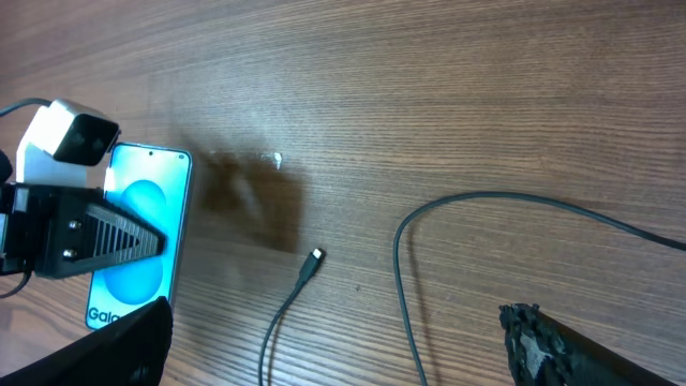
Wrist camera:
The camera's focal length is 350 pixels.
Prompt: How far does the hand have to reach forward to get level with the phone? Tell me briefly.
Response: Roughly 16.9 cm.

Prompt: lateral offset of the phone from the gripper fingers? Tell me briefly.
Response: 14.5 cm left or so.

